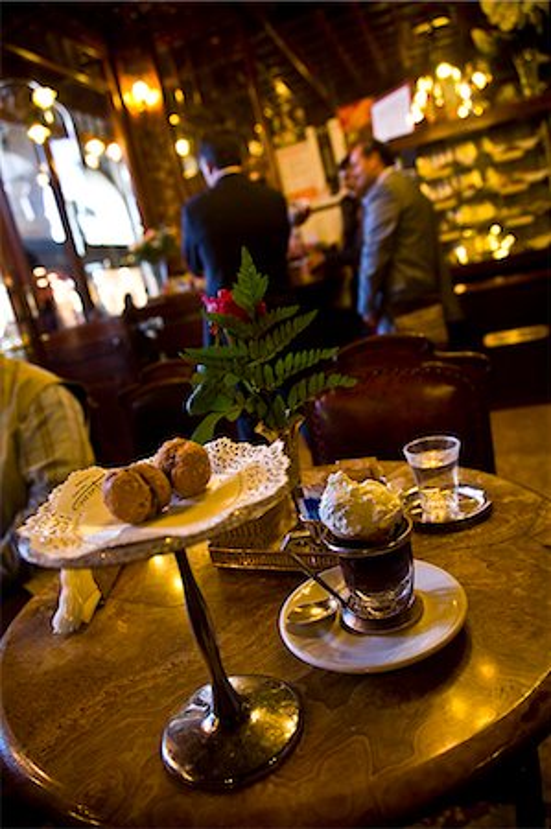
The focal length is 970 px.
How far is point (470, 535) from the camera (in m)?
0.915
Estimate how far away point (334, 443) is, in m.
1.283
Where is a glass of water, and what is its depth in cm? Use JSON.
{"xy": [435, 476], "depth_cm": 96.9}
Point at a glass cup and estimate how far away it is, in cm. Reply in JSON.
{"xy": [376, 579], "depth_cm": 75.6}
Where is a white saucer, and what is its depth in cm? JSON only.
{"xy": [376, 645], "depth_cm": 74.8}
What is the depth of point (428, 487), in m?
0.984
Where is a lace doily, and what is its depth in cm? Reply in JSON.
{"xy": [183, 520], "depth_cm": 63.9}
